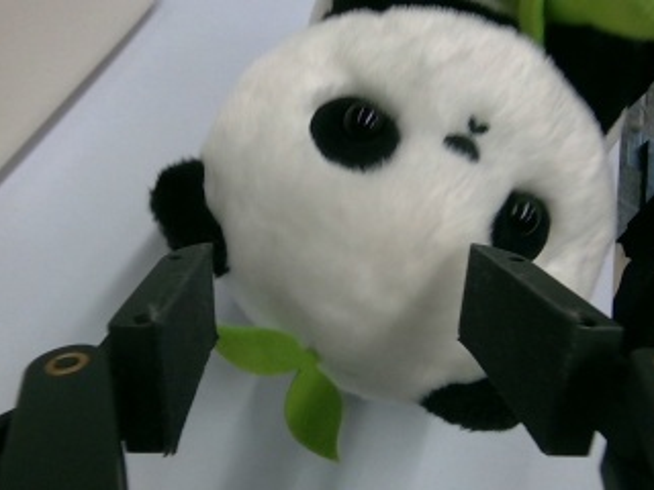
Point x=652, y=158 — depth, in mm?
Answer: Its depth is about 1401 mm.
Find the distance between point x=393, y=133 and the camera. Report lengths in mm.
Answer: Close to 126 mm.
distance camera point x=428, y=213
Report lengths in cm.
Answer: It's roughly 12.2 cm from the lens.
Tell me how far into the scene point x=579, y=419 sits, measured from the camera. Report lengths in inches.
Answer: Looks like 2.9 in.
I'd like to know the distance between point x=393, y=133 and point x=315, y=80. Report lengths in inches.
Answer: Approximately 1.1 in.
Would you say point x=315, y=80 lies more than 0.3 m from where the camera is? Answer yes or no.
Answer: no
